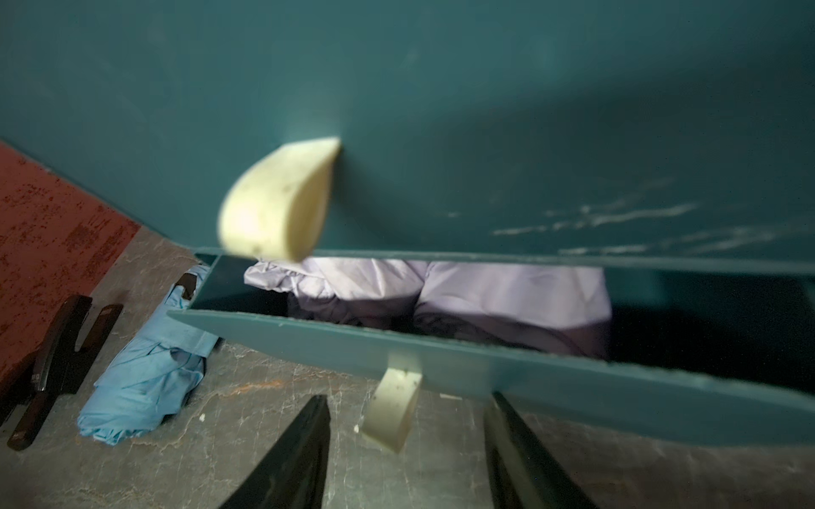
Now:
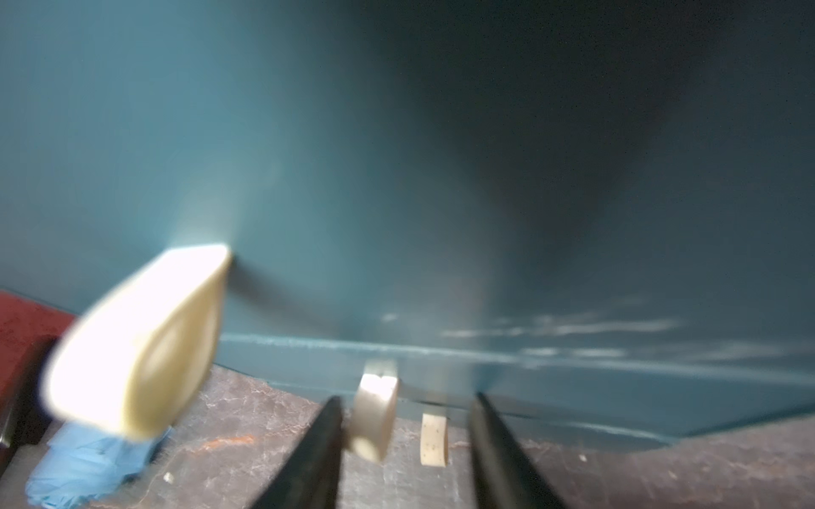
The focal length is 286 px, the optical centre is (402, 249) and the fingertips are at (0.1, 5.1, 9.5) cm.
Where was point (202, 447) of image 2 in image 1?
[234, 392]
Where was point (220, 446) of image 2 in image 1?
[251, 390]
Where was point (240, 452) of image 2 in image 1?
[269, 395]
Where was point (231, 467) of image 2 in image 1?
[263, 407]
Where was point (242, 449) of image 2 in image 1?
[272, 392]
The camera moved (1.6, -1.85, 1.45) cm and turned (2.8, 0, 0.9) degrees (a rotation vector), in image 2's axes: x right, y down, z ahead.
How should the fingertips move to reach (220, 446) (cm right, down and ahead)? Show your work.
In image 1: (251, 390)
Lens distortion: small, but non-square pixels can throw off triangulation
Depth by eye ≈ 23.2 cm
Right of the camera ≈ -14.8 cm
Down from the camera ≈ 14.9 cm
Offset = (right, down, depth) - fingertips = (-14.8, 14.9, 23.2) - (0.1, 5.1, 9.5) = (-14.9, 9.8, 13.7) cm
Would closing now pinch that exact spot? no
